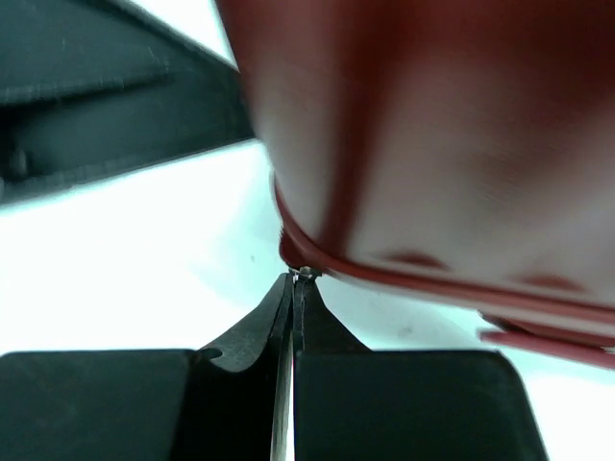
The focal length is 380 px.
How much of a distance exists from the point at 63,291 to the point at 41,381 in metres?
0.289

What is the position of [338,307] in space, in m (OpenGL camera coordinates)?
(0.019, -0.048, -0.245)

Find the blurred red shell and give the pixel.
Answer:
(432,144)

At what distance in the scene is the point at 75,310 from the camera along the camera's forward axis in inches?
10.59

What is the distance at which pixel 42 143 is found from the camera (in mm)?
99

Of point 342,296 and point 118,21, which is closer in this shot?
point 118,21

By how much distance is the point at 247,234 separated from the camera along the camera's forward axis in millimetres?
263

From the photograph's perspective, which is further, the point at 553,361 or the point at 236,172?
the point at 236,172

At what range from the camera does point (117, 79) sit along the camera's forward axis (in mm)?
101

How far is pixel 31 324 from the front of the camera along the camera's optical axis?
0.272 meters

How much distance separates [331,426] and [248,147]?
0.263 metres

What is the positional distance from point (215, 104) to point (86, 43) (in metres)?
0.036

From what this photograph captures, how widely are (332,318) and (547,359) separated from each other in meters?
0.189

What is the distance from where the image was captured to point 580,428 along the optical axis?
21.1 cm

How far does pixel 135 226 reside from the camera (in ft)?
0.906

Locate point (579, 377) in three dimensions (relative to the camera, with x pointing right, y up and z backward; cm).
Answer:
(15.6, -8.3, -21.6)

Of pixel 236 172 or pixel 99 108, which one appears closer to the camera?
pixel 99 108

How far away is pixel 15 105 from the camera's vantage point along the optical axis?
9.6 cm
